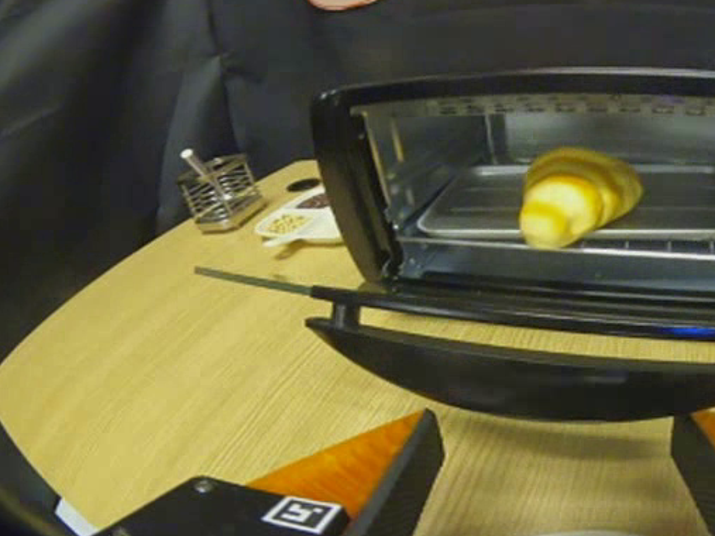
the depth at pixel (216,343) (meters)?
0.382 meters
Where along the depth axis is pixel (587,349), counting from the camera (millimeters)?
246 millimeters
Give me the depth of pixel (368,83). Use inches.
10.8 inches
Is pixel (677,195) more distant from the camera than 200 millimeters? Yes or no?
yes
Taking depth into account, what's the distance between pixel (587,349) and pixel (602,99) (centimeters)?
17.0 centimeters
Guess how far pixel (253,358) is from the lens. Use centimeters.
34.5 centimeters
